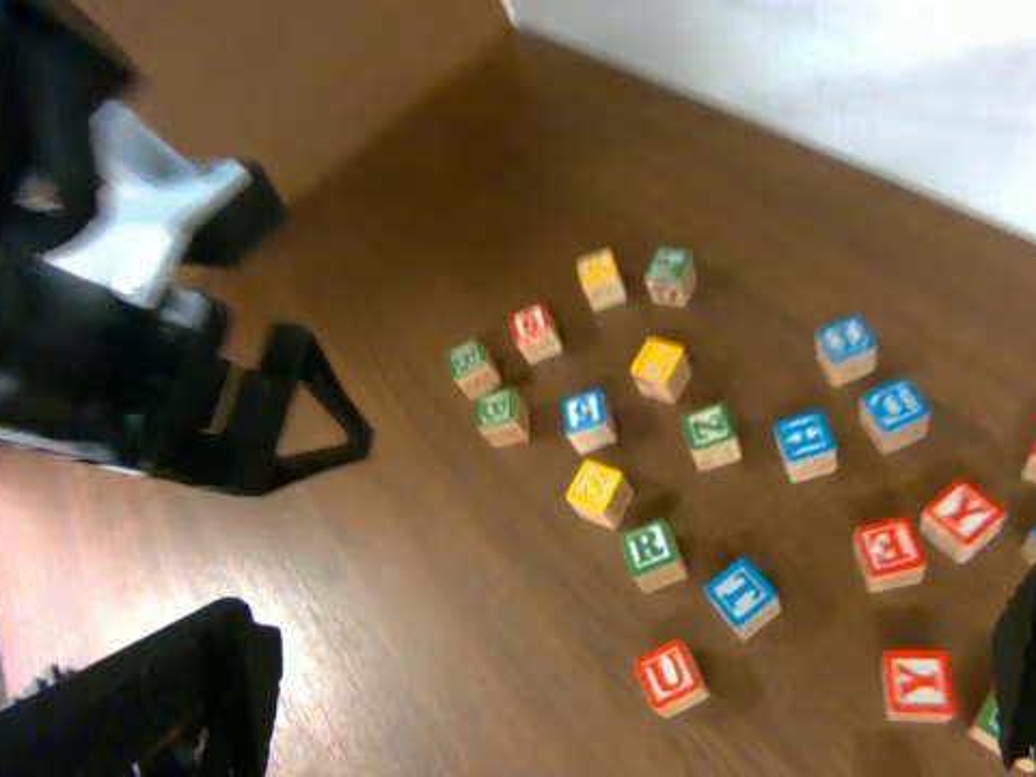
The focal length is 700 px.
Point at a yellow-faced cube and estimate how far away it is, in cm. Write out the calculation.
Pixel: (661, 370)
Edges: (652, 398), (671, 342)
Size in the image = √((671 − 652)² + (398 − 342)²) = 59 px
True size ≈ 4.3 cm
Depth = focal length × true size ÷ size in the image = 700 × 4.3 ÷ 59 = 51.0 cm
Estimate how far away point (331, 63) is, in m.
0.801
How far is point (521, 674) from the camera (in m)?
0.445
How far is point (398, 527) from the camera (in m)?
0.534
